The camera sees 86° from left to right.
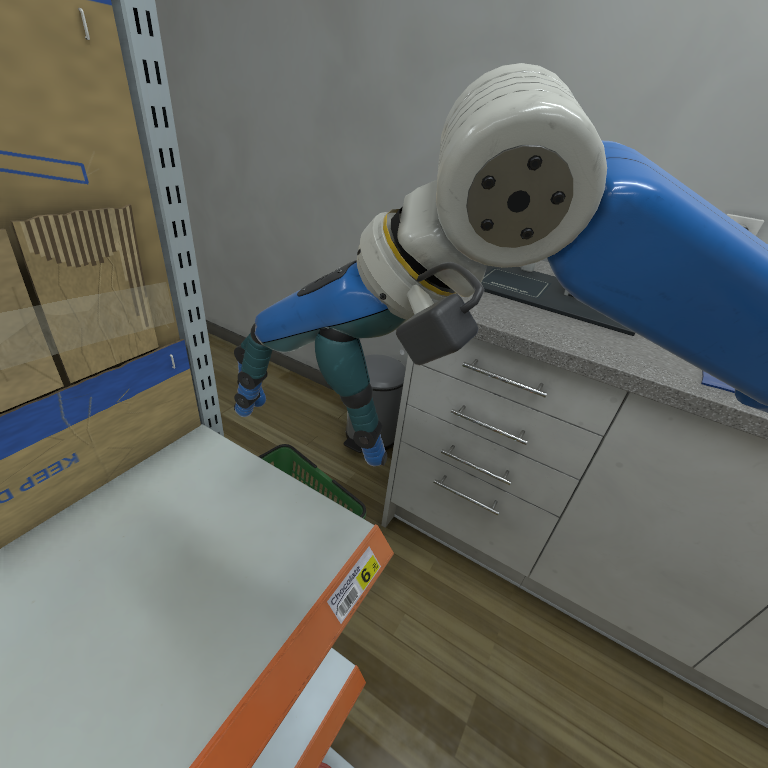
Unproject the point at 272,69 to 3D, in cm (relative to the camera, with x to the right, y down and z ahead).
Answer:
(-42.5, -120.0, 157.1)

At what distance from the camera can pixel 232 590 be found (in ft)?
1.222

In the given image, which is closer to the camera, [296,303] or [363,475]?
[296,303]

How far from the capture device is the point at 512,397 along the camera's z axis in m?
1.004

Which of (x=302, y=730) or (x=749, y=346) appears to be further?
(x=302, y=730)

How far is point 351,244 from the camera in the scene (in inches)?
68.43

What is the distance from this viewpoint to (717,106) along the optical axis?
1.011 m

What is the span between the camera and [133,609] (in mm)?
351

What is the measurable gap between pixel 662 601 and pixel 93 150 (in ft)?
4.562

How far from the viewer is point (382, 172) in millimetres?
1527

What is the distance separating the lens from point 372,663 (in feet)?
3.786

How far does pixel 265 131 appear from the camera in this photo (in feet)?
5.608

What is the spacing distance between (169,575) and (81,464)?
0.151m

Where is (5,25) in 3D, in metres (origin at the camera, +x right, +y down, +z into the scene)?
(-0.248, -0.235, 0.269)

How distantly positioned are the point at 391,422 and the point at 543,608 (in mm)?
862

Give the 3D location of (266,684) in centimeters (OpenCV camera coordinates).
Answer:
(-9.1, 23.3, 32.0)

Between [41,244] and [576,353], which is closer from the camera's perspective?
[41,244]

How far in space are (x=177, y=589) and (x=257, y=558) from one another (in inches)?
2.79

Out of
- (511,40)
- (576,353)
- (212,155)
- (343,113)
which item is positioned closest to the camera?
(576,353)

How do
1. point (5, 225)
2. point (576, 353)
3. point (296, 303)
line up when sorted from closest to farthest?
point (296, 303), point (5, 225), point (576, 353)

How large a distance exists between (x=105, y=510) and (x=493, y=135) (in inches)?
18.97

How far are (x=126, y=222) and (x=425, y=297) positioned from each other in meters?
0.319

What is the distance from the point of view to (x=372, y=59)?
137.1 cm
